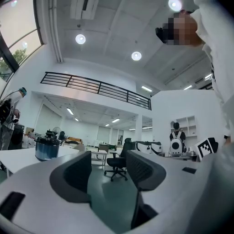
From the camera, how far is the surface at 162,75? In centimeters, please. About 486.2 centimeters.
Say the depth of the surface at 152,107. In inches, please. About 152.1 inches.
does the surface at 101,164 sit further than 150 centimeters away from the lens Yep.
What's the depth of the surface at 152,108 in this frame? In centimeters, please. About 384.0 centimeters.
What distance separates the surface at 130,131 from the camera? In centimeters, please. About 814.2 centimeters.
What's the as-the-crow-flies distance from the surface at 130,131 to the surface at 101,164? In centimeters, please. About 620.7 centimeters.
